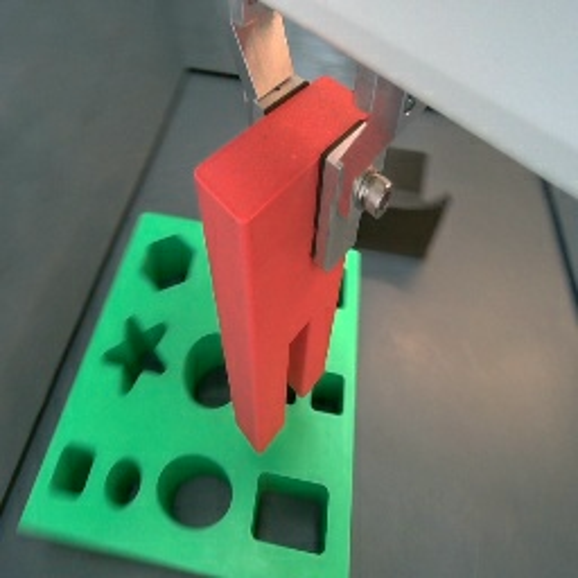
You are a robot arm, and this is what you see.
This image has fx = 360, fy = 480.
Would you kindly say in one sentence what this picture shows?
The picture shows a gripper holding a red notched block above a green board with shaped holes.
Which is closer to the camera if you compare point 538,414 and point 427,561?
point 427,561
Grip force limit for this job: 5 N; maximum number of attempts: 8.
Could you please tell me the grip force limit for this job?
5 N
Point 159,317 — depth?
about 0.315 m
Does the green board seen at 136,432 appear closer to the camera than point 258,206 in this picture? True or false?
false
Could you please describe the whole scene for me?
A metal gripper is holding a red block with a notch cut into its lower end. Below it, a green board with holes of various shapes, including a star, circles and squares, lies on a dark grey surface. Part of a pale, smooth object crosses the upper right corner.
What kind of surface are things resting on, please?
A dark grey, flat surface.
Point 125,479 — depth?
about 0.279 m
